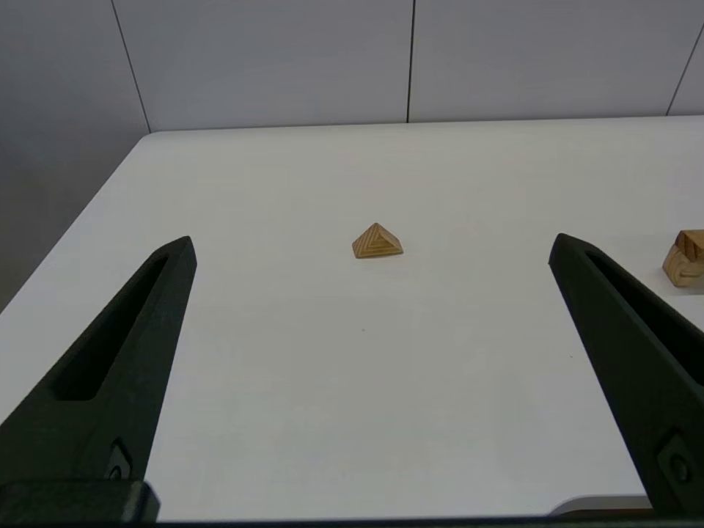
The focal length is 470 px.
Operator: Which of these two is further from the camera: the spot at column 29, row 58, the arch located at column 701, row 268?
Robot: Checking the spot at column 29, row 58 against the arch located at column 701, row 268, the farther from the camera turns out to be the spot at column 29, row 58.
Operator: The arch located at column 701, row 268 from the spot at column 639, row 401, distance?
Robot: Measured point to point, the arch located at column 701, row 268 and the spot at column 639, row 401 are 40.4 cm apart.
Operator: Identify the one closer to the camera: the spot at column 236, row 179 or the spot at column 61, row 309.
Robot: Checking the spot at column 236, row 179 against the spot at column 61, row 309, the one with less depth is the spot at column 61, row 309.
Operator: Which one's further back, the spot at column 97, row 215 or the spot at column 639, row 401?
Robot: As for the spot at column 97, row 215 and the spot at column 639, row 401, the farther away is the spot at column 97, row 215.
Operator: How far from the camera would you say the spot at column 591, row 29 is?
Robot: The distance between the lens and the spot at column 591, row 29 is 64.9 cm.
